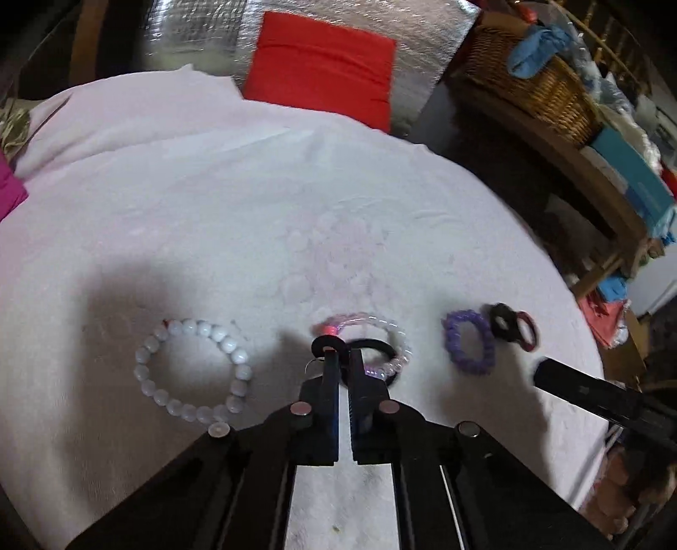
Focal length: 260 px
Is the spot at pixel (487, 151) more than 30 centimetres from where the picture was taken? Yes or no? yes
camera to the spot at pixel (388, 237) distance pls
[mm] Close to 232 millimetres.
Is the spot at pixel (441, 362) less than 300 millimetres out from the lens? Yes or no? yes
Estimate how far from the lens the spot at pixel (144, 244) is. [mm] The camera is 146 millimetres from the spot at pixel (144, 244).
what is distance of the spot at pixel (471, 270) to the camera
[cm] Maybe 25.4 centimetres.
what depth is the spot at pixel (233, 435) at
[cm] 6.6 centimetres or so.
